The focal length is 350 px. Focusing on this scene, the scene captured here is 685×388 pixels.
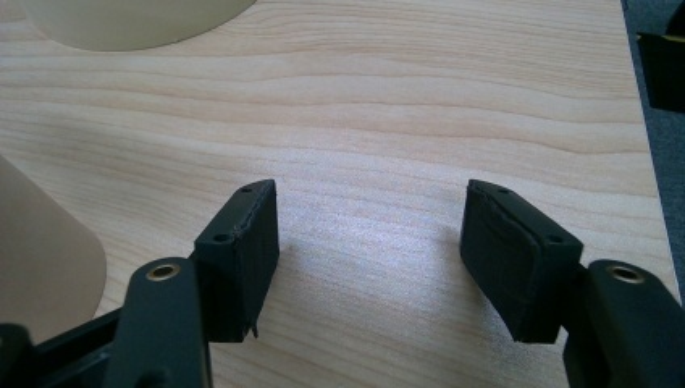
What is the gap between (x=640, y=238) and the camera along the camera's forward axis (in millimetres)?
108

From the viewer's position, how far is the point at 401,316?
0.323 feet

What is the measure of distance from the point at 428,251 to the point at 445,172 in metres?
0.03

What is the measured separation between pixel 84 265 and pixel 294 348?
0.212 ft

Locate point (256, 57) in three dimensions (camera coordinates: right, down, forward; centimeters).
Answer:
(-3.8, -6.0, 15.4)

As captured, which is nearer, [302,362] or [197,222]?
[302,362]

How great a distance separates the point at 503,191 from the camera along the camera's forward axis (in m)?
0.08

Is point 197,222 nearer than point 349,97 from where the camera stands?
Yes

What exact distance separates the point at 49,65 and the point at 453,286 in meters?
0.19

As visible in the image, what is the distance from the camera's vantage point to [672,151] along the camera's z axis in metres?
0.91

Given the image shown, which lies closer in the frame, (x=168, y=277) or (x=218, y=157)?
(x=168, y=277)

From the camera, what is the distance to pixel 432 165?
0.12 meters

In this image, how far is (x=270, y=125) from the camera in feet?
0.44

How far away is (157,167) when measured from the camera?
12.7cm

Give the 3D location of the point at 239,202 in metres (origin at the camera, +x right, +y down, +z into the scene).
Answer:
(-0.024, 0.002, 0.081)

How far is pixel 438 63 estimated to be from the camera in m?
0.15
